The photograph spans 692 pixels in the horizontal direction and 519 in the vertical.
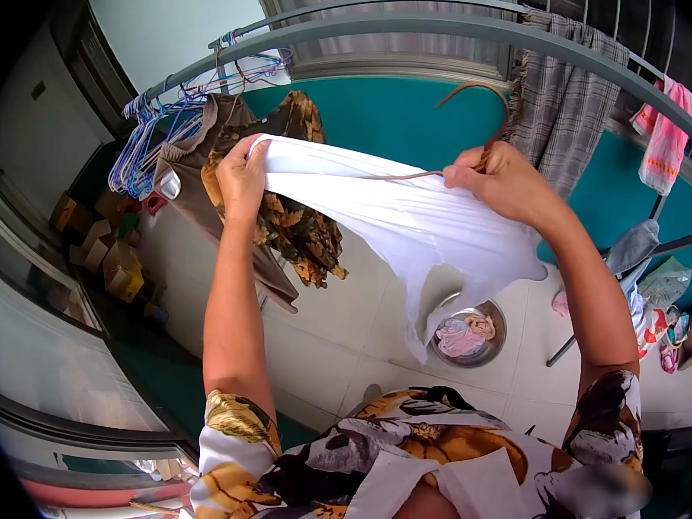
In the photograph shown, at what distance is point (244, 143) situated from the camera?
0.289 metres

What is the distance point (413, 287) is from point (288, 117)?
0.488 meters

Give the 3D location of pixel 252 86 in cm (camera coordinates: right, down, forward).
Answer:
(-45.2, -81.0, 99.7)

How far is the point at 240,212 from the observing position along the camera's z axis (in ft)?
0.953

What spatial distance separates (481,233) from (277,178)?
26.7 cm

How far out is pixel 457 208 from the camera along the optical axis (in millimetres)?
281

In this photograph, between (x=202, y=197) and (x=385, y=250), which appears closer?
(x=385, y=250)

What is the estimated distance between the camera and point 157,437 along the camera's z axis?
1.531 ft

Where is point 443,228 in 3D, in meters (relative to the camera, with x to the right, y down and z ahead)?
(0.118, -0.039, 0.308)

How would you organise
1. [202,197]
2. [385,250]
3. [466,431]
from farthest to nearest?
1. [202,197]
2. [385,250]
3. [466,431]

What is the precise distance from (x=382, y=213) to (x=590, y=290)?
0.798 feet

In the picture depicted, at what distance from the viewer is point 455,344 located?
4.041ft

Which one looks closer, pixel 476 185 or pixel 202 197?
pixel 476 185

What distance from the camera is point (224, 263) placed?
289 mm

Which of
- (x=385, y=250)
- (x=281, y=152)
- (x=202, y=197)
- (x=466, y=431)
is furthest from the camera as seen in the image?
(x=202, y=197)

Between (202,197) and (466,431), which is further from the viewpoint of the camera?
(202,197)

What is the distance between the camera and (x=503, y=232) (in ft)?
0.922

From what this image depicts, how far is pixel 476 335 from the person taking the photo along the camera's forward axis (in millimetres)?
1247

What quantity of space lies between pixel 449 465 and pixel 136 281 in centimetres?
229.0

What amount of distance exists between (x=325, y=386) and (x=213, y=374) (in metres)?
1.292

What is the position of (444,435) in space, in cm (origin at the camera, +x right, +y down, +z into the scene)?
(9.0, 16.6, 19.8)

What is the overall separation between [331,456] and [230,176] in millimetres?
323

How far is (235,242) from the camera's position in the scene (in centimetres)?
29.0
